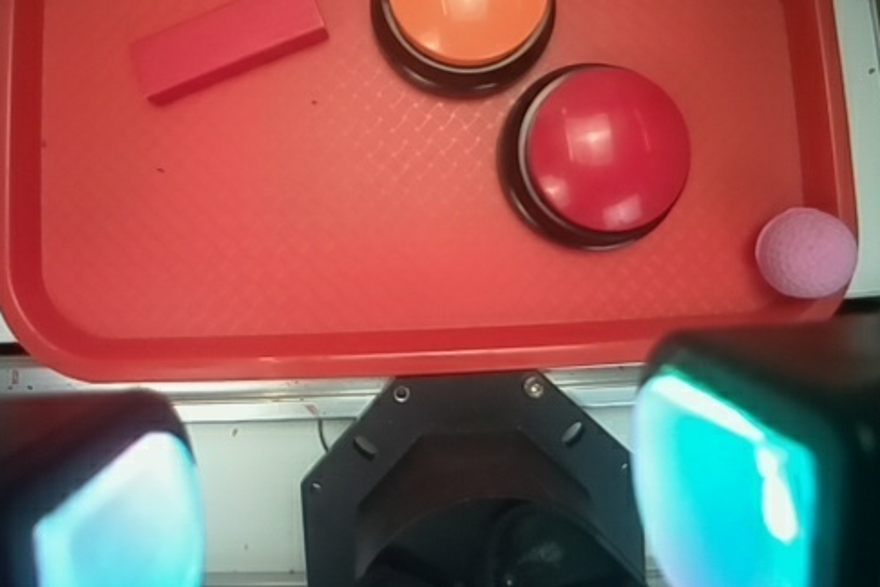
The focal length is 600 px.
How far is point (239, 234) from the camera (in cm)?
29.2
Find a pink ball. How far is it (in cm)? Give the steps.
Position in the image: (806, 252)
Opposite edges: (755, 253), (857, 253)
Apparent size = 857 − 755 = 102 px
Actual size ≈ 4.3 cm
Depth = focal length × actual size / apparent size = 600 × 4.3 / 102 = 25.3 cm
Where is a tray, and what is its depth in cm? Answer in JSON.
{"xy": [37, 131], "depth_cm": 28.7}
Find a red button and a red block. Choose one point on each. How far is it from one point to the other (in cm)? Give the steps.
Red button: pixel (605, 153), depth ≈ 26.1 cm
Red block: pixel (227, 40), depth ≈ 28.7 cm
Difference across the image ≈ 18.4 cm
Depth difference = 28.7 − 26.1 = 2.6 cm
Total distance = √(difference across the image² + depth difference²) = √(18.4² + 2.6²) = 18.6 cm
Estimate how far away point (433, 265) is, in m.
0.295
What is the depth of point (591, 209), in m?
0.263
